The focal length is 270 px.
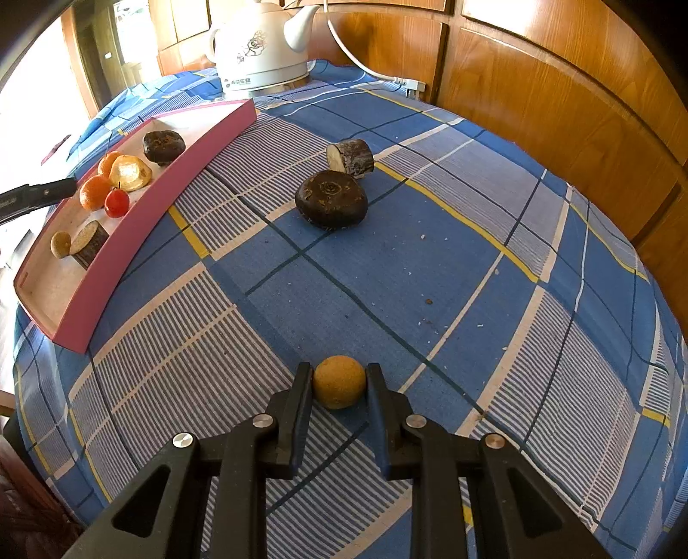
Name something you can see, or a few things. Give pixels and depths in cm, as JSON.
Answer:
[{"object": "blue checked tablecloth", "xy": [495, 300], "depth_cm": 14.6}, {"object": "small tan round fruit", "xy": [339, 382], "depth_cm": 10.6}, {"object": "pink-rimmed tray", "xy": [128, 258], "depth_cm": 14.5}, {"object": "dark round fruit", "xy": [332, 198], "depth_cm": 15.2}]

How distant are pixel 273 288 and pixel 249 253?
3.1cm

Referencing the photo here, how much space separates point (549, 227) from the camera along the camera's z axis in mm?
180

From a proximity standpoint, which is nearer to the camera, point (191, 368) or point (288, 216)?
point (191, 368)

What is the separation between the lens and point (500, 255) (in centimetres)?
16.3

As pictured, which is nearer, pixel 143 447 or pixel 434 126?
pixel 143 447

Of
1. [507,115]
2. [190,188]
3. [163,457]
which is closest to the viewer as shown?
[163,457]

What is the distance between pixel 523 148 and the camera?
265 millimetres

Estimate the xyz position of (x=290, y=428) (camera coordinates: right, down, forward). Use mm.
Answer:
(-15, 40, 75)

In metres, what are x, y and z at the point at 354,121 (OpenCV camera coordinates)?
(0.017, -0.196, 0.242)

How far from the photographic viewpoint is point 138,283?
141mm

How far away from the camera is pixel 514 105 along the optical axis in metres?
0.226

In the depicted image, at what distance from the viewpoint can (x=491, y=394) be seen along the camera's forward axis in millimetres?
119

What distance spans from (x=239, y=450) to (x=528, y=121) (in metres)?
0.441

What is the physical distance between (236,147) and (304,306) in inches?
7.44

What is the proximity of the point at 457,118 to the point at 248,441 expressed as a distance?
1.317 ft

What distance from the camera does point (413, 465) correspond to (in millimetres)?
63

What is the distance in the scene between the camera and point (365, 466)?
0.338 ft
